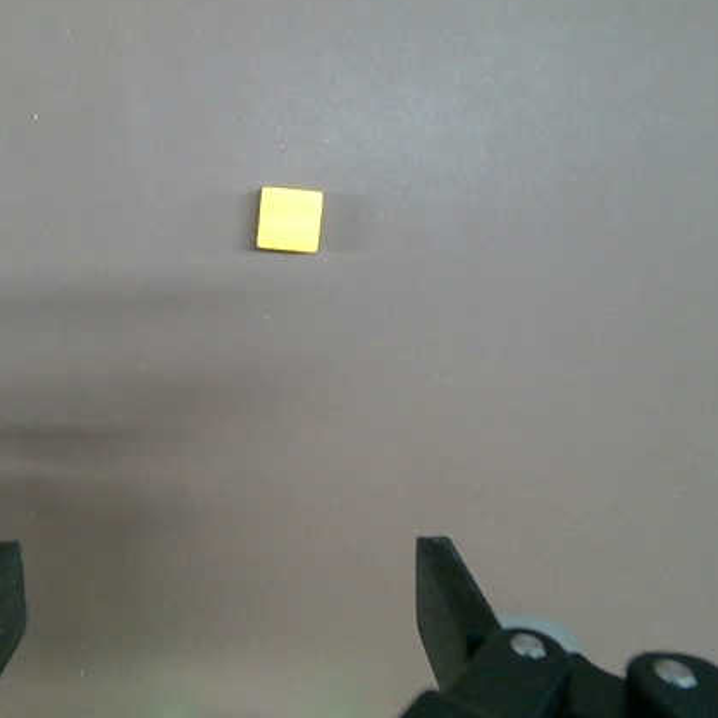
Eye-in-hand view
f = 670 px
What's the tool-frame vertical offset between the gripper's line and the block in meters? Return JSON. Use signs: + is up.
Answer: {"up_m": 0.080}
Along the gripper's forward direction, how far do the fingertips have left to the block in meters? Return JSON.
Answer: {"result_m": 0.394}
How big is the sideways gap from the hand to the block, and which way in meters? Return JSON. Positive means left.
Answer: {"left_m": -0.034}
